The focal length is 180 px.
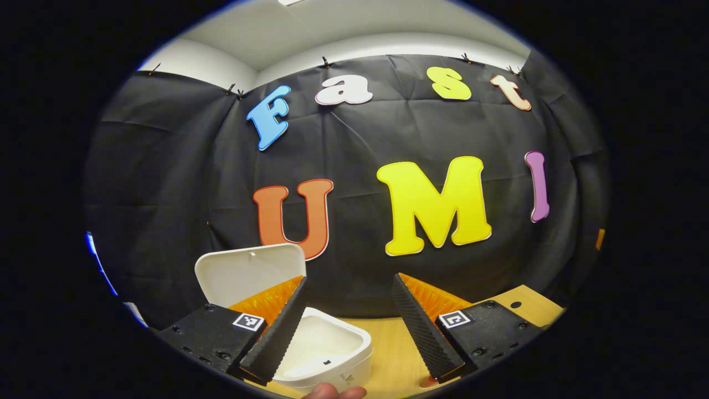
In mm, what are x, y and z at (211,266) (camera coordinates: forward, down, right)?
(158, 89, -179)

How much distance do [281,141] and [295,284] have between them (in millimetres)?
623

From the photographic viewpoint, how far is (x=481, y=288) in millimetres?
418

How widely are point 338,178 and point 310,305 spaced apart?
510 mm

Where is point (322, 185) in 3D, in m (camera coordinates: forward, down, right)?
(0.539, -0.065, -0.095)

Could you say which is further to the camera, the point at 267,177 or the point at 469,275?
the point at 267,177

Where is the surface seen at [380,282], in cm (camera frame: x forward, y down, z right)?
(48.3, 26.8, 8.2)

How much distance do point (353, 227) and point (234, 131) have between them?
72.9 centimetres

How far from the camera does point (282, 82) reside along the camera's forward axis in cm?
63.9

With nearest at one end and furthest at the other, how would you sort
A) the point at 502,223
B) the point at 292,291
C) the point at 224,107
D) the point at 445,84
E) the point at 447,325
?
the point at 447,325, the point at 292,291, the point at 502,223, the point at 445,84, the point at 224,107

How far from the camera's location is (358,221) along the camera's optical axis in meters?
0.51

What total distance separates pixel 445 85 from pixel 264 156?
2.593ft

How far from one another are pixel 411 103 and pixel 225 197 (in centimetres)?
79.9

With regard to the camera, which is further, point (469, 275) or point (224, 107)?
point (224, 107)

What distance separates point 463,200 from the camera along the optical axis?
0.45m

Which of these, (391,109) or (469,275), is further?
(391,109)

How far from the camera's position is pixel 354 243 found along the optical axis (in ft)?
1.66

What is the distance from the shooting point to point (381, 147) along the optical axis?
51.4 centimetres

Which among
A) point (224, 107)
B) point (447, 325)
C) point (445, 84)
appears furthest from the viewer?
point (224, 107)

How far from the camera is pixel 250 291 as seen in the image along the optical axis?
197mm

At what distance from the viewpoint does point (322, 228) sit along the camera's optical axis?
52.2 cm

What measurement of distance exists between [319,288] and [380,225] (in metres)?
0.31

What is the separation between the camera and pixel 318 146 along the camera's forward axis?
56.1cm
